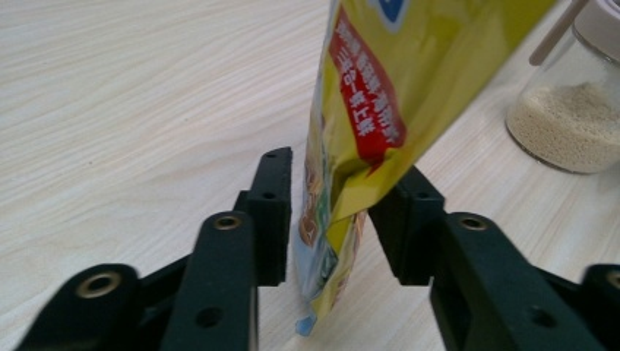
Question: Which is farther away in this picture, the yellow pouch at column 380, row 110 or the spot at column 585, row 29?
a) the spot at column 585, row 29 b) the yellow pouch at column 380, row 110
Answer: a

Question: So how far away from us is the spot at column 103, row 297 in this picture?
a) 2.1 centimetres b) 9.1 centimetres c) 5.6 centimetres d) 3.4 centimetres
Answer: c

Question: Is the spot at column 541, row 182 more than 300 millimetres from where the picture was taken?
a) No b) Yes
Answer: a

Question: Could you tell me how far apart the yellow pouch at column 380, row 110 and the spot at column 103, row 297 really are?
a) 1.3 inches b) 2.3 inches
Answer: b

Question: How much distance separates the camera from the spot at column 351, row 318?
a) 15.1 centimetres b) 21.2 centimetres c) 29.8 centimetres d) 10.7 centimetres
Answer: a

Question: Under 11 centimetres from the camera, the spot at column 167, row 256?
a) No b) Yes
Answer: a

